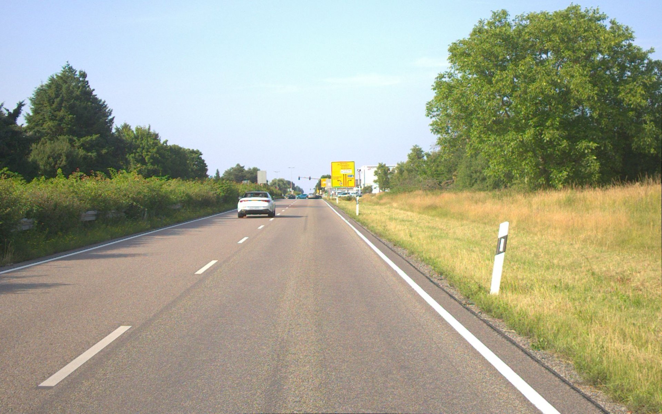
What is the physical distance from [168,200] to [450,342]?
37993mm

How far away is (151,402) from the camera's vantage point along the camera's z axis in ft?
27.7

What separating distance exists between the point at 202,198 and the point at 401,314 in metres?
50.5

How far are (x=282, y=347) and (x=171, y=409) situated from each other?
3.16 meters

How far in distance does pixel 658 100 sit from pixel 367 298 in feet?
158

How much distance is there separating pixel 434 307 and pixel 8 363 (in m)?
6.47

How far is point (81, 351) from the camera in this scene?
431 inches

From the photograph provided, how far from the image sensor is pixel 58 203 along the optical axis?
30097 mm

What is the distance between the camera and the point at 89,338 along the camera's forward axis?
38.4 feet

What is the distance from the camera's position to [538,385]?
9224 mm

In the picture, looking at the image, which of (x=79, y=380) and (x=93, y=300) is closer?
(x=79, y=380)

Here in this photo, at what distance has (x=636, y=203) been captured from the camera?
36.0m

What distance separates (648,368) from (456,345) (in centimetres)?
247

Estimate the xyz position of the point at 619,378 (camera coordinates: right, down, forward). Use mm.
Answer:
(2310, 1385, 9376)

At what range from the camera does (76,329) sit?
41.1ft

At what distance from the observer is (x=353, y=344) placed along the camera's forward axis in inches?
452

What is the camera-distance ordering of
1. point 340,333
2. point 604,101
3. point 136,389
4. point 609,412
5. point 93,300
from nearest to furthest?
point 609,412
point 136,389
point 340,333
point 93,300
point 604,101

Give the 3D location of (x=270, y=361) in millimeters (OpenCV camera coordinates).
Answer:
(-508, 1383, 10358)

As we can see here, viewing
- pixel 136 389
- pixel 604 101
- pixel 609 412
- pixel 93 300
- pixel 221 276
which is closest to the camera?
pixel 609 412

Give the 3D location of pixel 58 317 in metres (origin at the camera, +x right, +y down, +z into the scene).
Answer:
(-3.16, 1.33, 13.78)

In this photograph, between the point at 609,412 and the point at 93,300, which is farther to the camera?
the point at 93,300

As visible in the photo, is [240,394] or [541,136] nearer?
[240,394]

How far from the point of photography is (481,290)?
1718 centimetres
